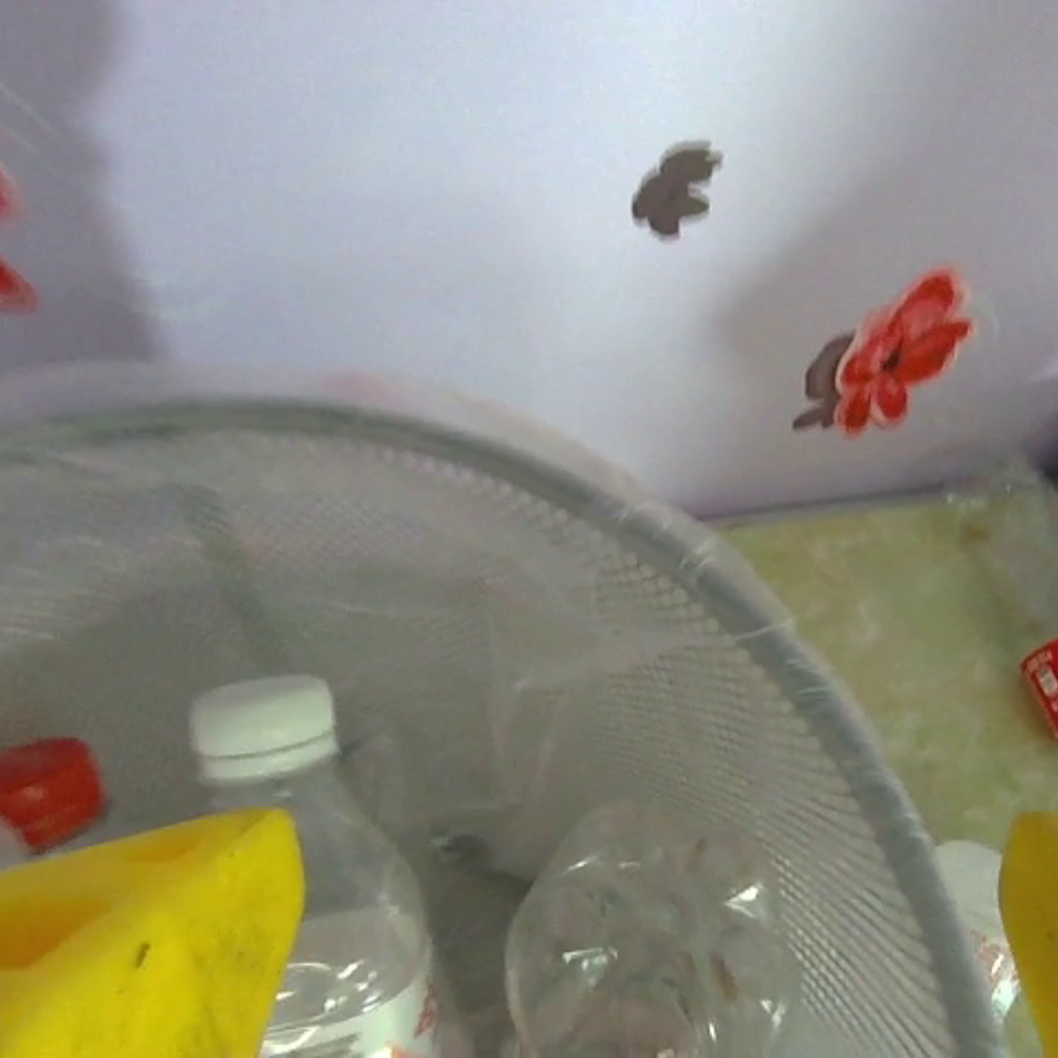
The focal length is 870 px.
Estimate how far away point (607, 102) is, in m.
0.30
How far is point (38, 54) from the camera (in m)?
0.25
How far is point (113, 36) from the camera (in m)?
0.25
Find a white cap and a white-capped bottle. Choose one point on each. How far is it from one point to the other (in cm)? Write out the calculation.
White cap: pixel (258, 728), depth: about 20.2 cm
White-capped bottle: pixel (358, 997), depth: about 19.8 cm
Gap in the image plane: about 6.6 cm
Depth gap = 20.2 - 19.8 = 0.4 cm
Straight-line distance = sqrt(gap in the image plane^2 + depth gap^2) = sqrt(6.6^2 + 0.4^2) = 6.6 cm
